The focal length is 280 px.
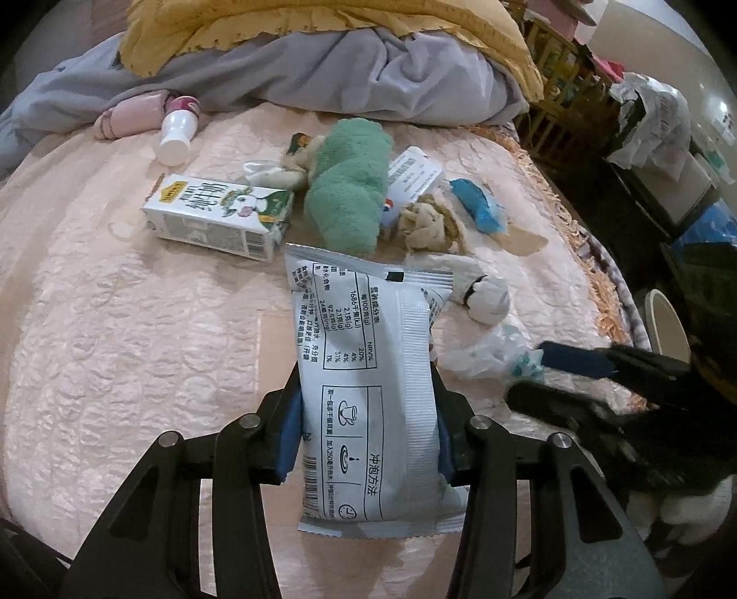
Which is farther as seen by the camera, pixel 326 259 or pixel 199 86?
pixel 199 86

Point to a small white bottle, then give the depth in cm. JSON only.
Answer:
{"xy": [178, 132], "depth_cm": 22.4}

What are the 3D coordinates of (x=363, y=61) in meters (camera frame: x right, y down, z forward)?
(-0.002, -0.284, 0.249)

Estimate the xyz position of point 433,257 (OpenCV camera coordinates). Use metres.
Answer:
(0.050, -0.032, 0.201)

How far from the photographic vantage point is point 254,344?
16.6 centimetres

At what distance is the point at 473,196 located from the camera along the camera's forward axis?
246mm

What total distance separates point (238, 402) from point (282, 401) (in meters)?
0.076

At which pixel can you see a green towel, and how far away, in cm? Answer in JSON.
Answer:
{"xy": [350, 194], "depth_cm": 17.6}

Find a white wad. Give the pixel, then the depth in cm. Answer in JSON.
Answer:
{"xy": [488, 300], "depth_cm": 17.4}

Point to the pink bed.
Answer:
[115, 350]

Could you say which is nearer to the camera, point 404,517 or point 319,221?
point 404,517

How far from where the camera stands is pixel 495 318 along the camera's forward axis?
0.184 m

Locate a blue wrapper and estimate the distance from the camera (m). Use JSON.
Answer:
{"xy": [477, 208], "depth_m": 0.241}

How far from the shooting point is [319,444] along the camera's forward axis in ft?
0.282

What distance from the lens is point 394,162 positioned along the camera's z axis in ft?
0.846

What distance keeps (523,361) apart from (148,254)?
0.939ft

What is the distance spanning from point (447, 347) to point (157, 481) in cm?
17.3

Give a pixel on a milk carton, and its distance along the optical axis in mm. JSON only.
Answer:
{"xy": [217, 217], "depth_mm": 171}

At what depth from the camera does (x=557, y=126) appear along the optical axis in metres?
0.811

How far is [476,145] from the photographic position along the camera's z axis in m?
0.317

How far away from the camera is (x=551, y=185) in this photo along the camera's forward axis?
14.35 inches

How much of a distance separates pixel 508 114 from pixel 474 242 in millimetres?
277

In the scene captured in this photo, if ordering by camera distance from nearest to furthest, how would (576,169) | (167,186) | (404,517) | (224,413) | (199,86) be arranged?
(404,517), (224,413), (167,186), (199,86), (576,169)
